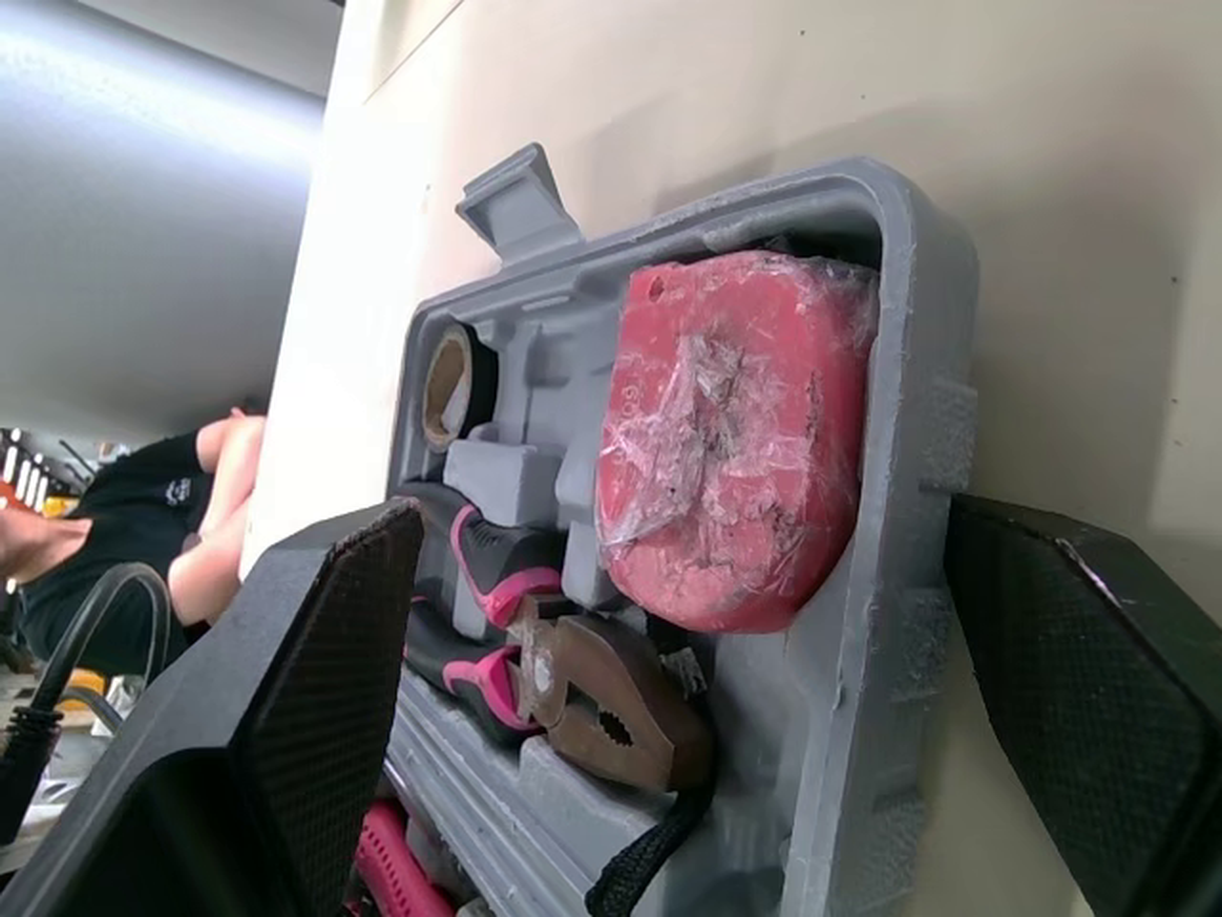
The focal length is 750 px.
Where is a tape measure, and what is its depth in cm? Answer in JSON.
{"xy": [736, 438], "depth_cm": 10.0}
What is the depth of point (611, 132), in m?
0.197
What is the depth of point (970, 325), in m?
0.090
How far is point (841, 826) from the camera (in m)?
0.084
